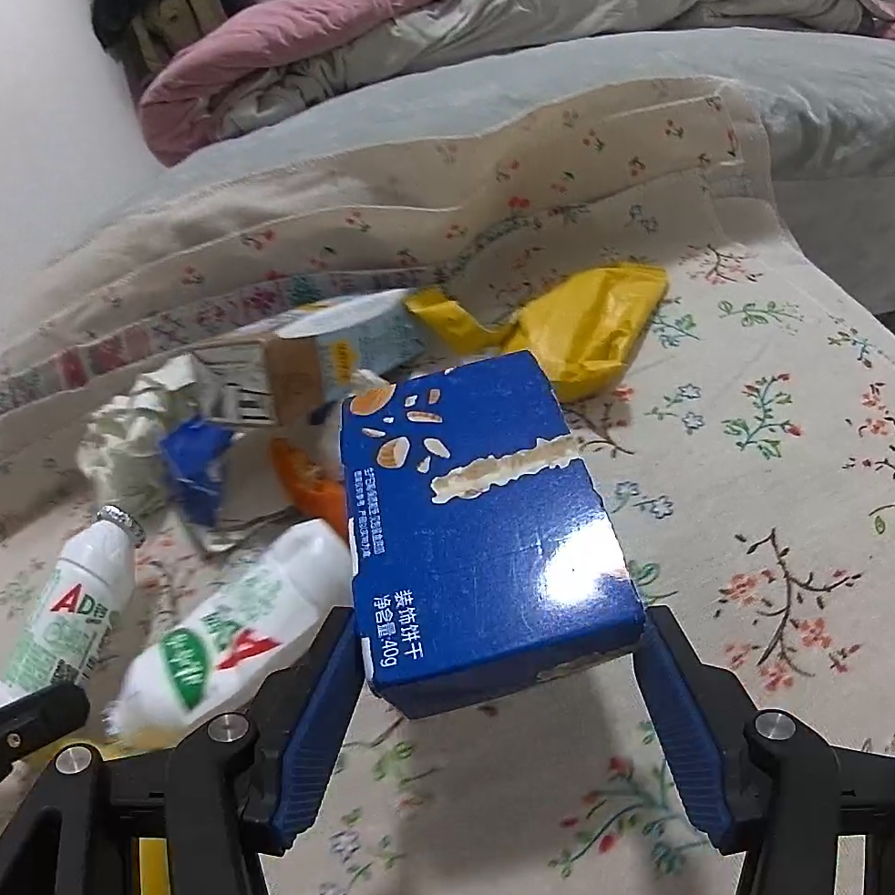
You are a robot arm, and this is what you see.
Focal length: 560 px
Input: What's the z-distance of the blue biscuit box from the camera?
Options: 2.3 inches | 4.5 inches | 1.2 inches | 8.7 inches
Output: 4.5 inches
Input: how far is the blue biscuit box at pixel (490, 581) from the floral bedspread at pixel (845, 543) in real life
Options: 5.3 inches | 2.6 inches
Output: 5.3 inches
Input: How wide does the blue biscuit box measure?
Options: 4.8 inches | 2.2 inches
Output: 2.2 inches
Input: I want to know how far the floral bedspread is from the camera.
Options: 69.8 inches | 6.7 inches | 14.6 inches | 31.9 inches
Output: 6.7 inches
